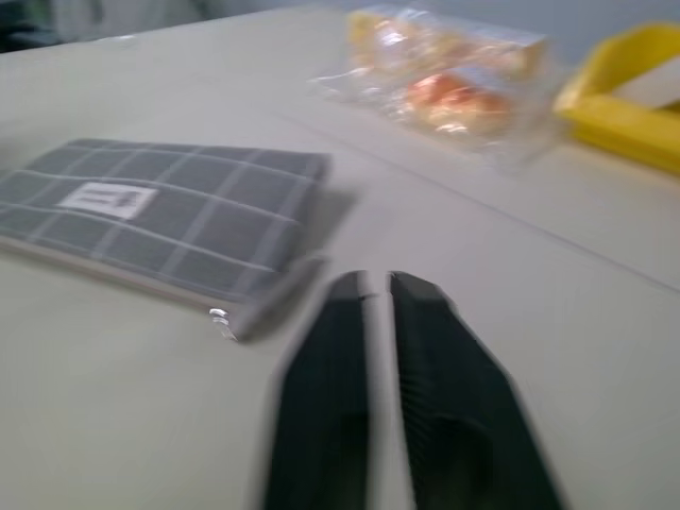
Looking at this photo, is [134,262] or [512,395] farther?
[134,262]

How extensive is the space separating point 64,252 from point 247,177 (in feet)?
0.345

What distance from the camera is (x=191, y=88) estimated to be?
45.0 centimetres

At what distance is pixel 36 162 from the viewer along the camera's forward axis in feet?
0.938

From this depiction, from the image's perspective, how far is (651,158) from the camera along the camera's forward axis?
0.338m

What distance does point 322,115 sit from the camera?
1.328ft

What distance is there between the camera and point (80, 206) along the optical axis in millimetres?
235

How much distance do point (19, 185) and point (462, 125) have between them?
329 mm

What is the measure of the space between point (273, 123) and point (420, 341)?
351 millimetres

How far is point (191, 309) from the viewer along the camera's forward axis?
19.6 centimetres

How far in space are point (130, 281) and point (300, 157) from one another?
13.0 centimetres

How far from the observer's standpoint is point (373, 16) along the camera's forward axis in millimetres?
459

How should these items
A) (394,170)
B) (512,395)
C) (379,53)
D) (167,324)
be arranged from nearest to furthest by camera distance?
(512,395) → (167,324) → (394,170) → (379,53)

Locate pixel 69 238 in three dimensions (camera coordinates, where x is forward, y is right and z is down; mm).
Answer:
(215, -137, -8)

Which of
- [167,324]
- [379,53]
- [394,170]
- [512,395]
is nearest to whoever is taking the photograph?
[512,395]

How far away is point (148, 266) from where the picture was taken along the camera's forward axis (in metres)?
0.207

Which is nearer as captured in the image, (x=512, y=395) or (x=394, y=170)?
(x=512, y=395)

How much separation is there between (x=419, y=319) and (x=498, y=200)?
0.244m

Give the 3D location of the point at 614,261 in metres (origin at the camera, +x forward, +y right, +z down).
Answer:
(0.239, 0.161, 0.004)

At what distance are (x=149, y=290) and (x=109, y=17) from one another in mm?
992

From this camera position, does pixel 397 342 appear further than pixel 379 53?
No

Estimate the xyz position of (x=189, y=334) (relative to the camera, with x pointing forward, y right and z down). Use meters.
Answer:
(0.186, -0.065, 0.035)

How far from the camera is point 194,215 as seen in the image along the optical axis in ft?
0.751
